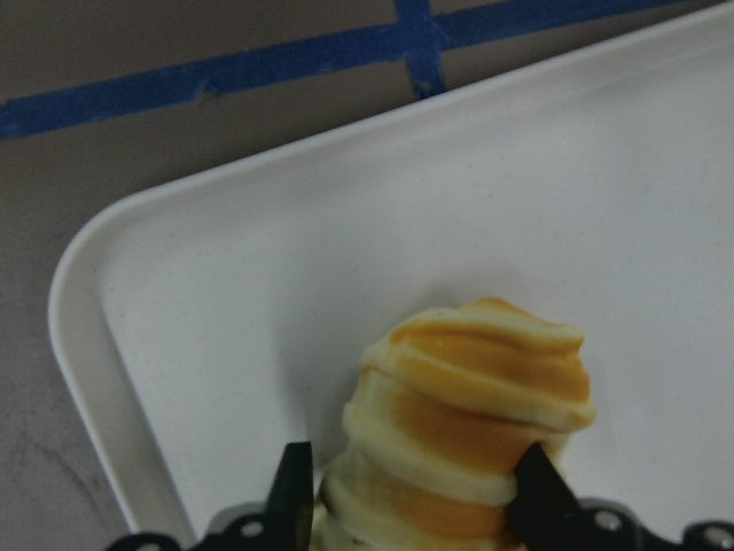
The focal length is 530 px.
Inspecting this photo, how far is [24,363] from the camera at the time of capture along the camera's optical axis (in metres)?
0.149

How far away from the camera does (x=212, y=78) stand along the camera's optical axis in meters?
0.145

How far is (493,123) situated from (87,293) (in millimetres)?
121

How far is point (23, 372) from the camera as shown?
149 millimetres

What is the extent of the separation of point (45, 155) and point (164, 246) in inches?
1.56

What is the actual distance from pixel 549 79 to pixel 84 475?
0.176m

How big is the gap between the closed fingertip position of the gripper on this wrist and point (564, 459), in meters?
0.050

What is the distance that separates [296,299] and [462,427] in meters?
0.059

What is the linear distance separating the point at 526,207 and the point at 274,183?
0.073 meters

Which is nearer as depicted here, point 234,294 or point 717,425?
point 234,294

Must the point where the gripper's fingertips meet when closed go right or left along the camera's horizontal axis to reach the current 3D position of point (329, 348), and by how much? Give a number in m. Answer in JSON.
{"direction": "left", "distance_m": 0.023}

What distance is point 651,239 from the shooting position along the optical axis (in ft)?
0.528

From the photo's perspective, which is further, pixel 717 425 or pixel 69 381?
pixel 717 425

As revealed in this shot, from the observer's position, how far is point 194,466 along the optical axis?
0.508 ft

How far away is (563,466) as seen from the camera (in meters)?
0.166

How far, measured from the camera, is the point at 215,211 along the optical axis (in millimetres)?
146

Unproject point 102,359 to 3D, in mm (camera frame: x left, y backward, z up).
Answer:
(73, -146, -23)

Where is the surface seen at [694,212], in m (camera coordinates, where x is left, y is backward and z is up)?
(-0.099, -0.161, 0.019)

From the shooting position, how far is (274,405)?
6.11 inches

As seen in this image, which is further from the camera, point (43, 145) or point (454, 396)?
point (43, 145)

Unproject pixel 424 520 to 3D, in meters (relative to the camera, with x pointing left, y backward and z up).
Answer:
(-0.012, -0.120, -0.055)

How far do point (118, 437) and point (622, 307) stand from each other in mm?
151

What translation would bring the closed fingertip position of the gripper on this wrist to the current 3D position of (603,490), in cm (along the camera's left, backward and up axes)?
(-6.3, -0.9, -1.1)

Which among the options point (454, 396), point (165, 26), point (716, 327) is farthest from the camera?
point (716, 327)

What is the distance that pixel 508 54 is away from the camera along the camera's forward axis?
0.152 metres

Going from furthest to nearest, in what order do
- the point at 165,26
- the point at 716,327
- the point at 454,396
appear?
the point at 716,327
the point at 165,26
the point at 454,396
